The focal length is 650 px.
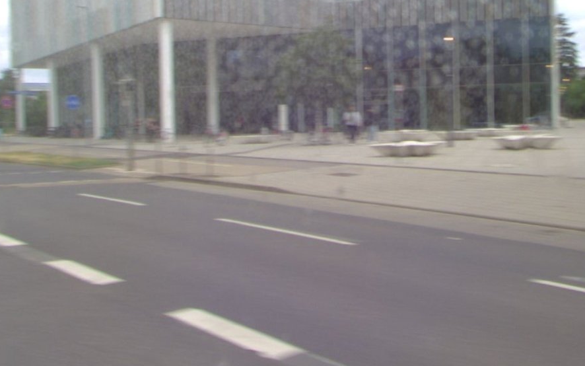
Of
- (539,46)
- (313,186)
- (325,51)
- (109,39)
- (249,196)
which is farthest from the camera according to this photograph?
(109,39)

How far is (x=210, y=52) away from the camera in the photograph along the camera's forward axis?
5373cm

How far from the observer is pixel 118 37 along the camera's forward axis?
2063 inches

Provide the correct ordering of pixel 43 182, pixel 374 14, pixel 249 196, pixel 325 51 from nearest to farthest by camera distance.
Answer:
pixel 249 196, pixel 43 182, pixel 325 51, pixel 374 14

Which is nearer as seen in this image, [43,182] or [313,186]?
[313,186]

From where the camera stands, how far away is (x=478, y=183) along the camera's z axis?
14.7m

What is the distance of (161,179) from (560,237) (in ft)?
44.6

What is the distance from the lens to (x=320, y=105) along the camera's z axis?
32.4m

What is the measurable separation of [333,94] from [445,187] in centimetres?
1710

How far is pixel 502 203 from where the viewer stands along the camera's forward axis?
12.0 meters

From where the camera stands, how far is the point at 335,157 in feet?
79.1

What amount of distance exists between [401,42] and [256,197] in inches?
1481

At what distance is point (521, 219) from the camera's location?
1029 cm

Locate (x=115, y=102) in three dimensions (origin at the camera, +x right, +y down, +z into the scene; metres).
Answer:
(-17.46, -7.68, 64.27)

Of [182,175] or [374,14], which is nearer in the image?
[182,175]

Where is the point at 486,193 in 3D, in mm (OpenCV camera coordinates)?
(4006, 211, 13315)

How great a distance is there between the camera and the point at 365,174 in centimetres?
1745

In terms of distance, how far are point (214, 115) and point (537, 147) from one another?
35.4 metres

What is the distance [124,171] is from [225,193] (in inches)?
353

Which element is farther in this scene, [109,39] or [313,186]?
[109,39]

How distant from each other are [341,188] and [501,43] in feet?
117

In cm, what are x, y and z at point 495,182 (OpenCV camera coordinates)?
(464, -2, 1469)

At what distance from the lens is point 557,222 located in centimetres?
987
